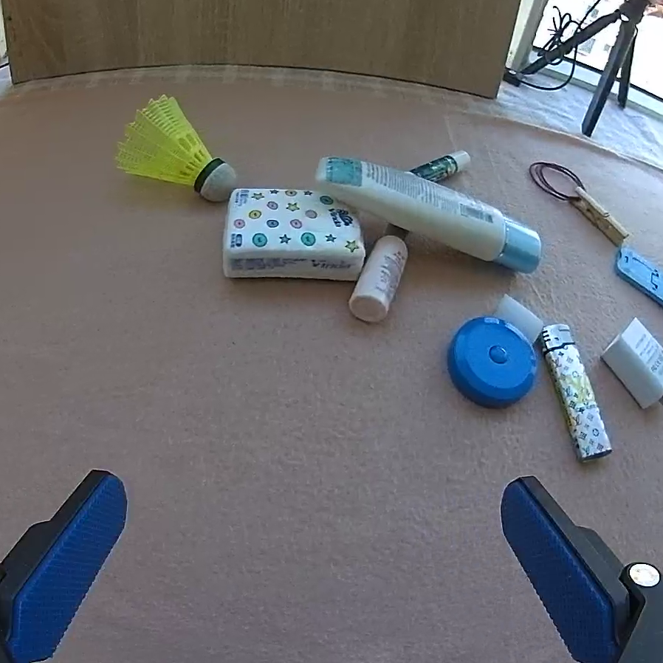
Q1. If the yellow shuttlecock seen at (165, 148) were stacked directly on top of the tissue pack seen at (291, 237), which way would the yellow shuttlecock seen at (165, 148) have to shift sideways in the image: right or left?
A) left B) right
A1. B)

Q2. With image rows numbered from the top starting at zero, is the row number of the yellow shuttlecock seen at (165, 148) smaller than that of the patterned lighter seen at (575, 392)?
A) no B) yes
A2. B)

Q3. To pan the camera from the tissue pack seen at (291, 237) toward the white tube seen at (424, 200), which way should it turn, right or left?
A) left B) right
A3. B)

Q4. From the camera's angle, does the white plug seen at (641, 362) head right if it's pushed away from the yellow shuttlecock seen at (165, 148)?
A) yes B) no
A4. A)

Q5. Does the tripod seen at (616, 60) fall inside the left half of the frame?
A) no B) yes
A5. A)

Q6. Scanning the photo from top to bottom, which of the patterned lighter seen at (575, 392) or the tripod seen at (616, 60) would you reach last?
A) the patterned lighter B) the tripod
A6. A)

